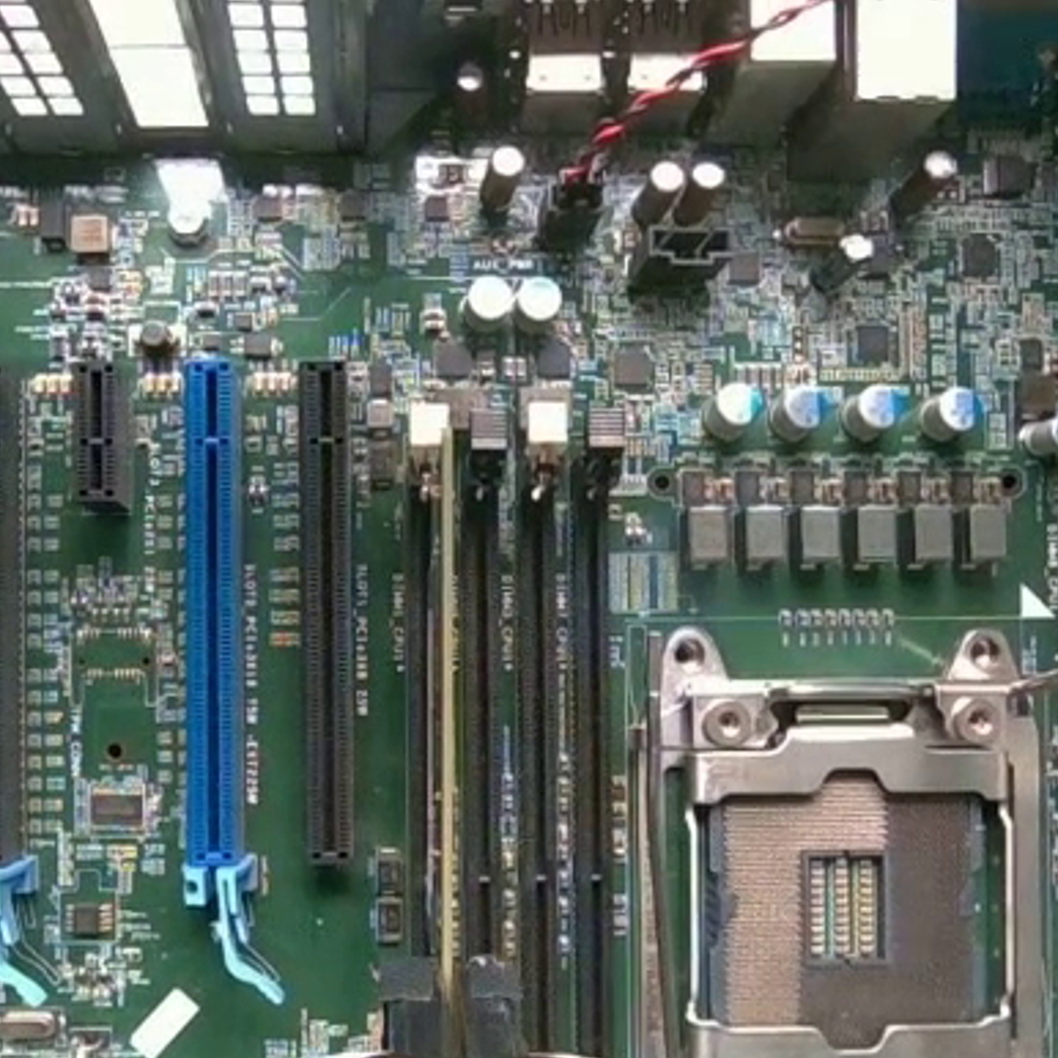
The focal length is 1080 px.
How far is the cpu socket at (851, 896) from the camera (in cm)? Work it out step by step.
True span: about 6.9 cm
Edge pixels: (687, 905), (1043, 887)
Apparent span = sqrt((1043 - 687)^2 + (905 - 887)^2) = 356 px
Distance from the camera = focal length * true span / apparent span = 1080 * 6.9 / 356 = 20.9 cm
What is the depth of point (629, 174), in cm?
20.7
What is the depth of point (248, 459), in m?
0.20
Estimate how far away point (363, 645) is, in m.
0.20
